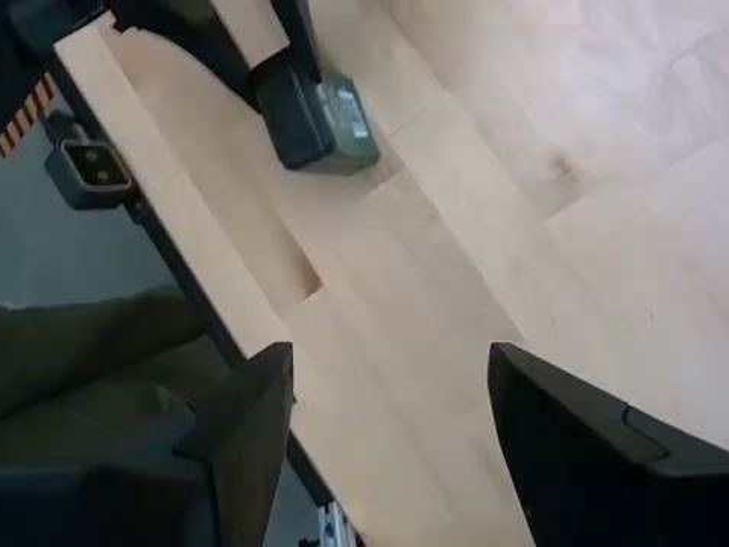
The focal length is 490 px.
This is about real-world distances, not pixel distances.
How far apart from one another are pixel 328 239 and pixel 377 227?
36 mm

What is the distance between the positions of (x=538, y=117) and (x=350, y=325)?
0.177 meters

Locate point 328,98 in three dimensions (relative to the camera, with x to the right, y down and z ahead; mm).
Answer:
(-19, -93, 259)

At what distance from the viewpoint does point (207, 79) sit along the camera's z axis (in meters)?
0.353

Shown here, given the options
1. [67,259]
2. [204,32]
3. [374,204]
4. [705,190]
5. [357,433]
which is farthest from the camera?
[67,259]

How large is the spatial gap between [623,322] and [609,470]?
0.246 m

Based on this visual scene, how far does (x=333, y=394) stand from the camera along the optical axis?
1.177 ft

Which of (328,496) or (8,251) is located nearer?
(328,496)

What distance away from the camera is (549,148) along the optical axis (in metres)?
0.282

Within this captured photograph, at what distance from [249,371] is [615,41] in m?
0.271

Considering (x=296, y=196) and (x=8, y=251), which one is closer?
(x=296, y=196)

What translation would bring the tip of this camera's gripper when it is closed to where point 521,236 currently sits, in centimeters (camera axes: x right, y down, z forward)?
(8.7, -4.1, 18.5)

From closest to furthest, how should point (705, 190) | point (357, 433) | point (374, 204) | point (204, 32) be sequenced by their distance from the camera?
1. point (204, 32)
2. point (705, 190)
3. point (374, 204)
4. point (357, 433)

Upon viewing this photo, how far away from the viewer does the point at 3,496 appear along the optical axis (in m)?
0.034

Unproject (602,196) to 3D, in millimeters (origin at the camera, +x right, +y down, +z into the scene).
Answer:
(131, -42, 276)

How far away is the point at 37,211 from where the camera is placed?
147.0 centimetres

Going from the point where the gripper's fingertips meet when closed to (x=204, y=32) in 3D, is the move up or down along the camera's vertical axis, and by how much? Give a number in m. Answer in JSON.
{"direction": "up", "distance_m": 0.135}

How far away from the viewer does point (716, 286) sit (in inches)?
10.38

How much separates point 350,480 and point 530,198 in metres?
0.239

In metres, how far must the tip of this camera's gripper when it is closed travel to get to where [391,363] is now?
0.233

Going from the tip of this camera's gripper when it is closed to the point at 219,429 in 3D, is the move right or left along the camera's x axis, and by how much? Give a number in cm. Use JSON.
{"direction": "left", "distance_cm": 2.6}

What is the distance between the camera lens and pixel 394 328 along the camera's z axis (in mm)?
333

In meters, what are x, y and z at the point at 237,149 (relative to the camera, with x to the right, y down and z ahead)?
(-0.093, -0.090, 0.353)

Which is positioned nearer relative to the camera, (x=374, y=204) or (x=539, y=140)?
(x=539, y=140)

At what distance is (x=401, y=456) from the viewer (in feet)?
1.139

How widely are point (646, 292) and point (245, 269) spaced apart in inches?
10.35

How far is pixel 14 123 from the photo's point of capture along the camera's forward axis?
146.7 cm
